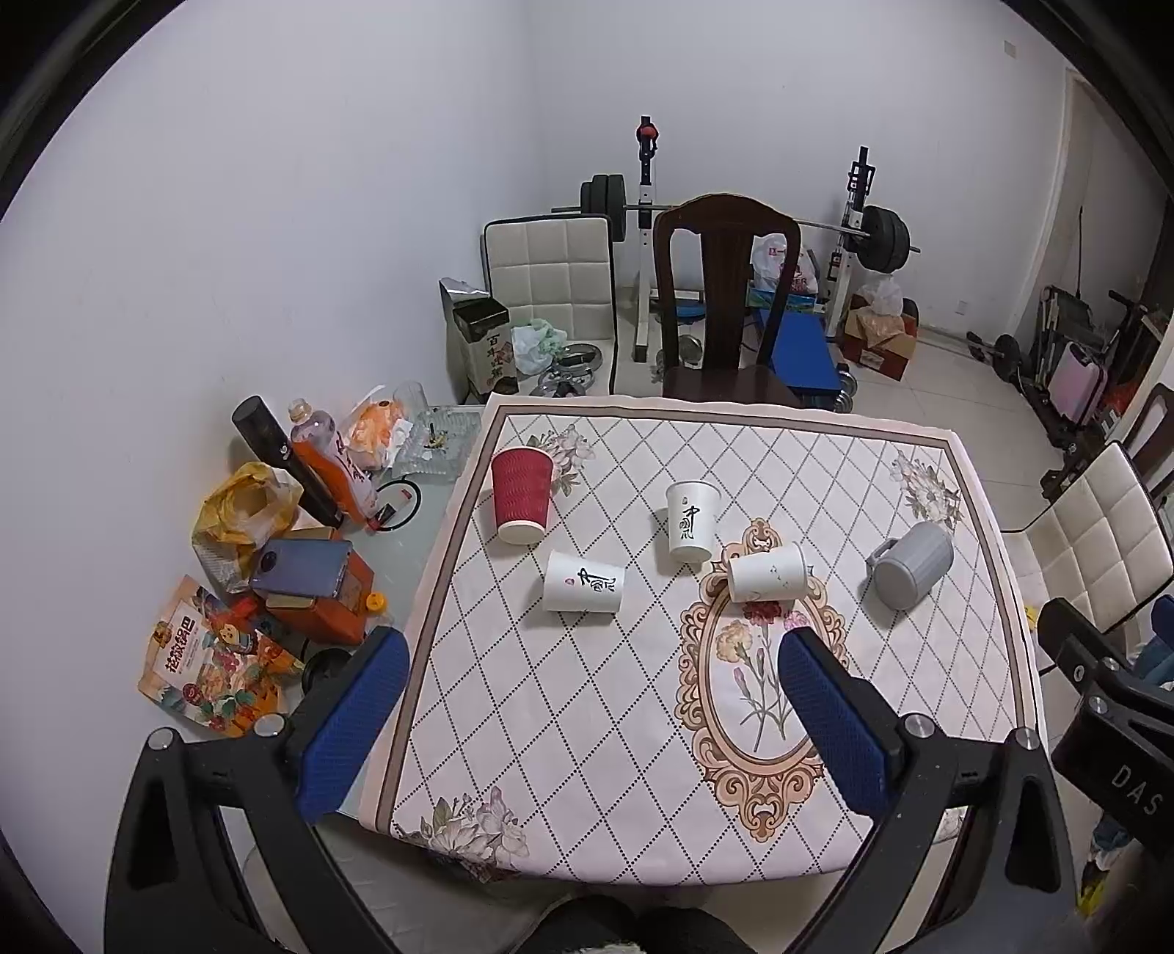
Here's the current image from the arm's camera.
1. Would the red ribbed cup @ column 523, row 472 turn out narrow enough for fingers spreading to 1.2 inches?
no
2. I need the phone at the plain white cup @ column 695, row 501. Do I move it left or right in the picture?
right
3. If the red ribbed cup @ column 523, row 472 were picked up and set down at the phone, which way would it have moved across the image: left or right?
left
